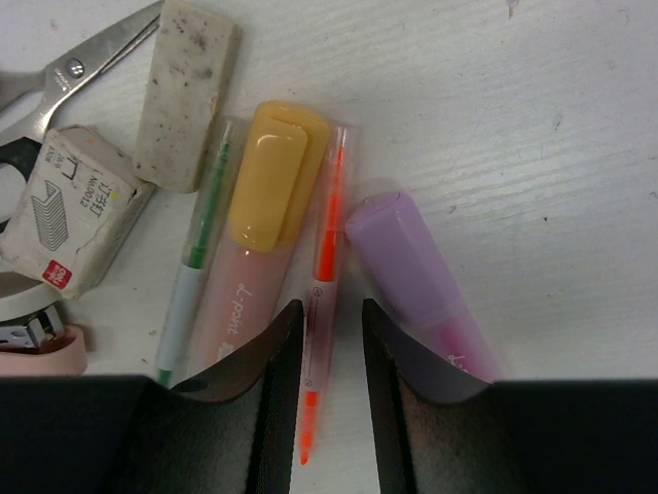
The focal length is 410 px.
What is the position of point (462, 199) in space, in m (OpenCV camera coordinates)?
(0.042, -0.018, 0.137)

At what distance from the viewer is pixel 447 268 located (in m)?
0.135

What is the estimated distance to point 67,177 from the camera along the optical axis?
12.6cm

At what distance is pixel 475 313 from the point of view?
0.499 ft

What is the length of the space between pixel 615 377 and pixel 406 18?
154mm

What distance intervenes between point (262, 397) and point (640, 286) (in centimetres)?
14.4

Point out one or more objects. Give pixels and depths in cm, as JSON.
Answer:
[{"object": "grey eraser", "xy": [186, 93], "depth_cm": 11.9}, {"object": "thin orange pen", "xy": [324, 257], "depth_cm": 14.0}, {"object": "pink highlighter", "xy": [262, 257], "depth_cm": 13.5}, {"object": "green pen", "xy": [197, 257], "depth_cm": 14.6}, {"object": "purple marker", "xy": [411, 278], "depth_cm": 13.1}]

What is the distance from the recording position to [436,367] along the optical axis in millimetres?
84

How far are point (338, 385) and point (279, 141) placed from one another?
10.2 centimetres

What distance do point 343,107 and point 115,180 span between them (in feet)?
0.245

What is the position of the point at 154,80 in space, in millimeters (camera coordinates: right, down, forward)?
(-54, -51, 119)

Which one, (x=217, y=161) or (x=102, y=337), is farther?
(x=102, y=337)

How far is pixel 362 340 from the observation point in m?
0.159

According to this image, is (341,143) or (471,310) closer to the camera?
(341,143)

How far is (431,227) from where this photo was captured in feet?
0.463

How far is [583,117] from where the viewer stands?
12.6 centimetres

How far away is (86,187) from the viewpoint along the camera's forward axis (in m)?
0.127

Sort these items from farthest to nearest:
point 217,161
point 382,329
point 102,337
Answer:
point 102,337 → point 217,161 → point 382,329
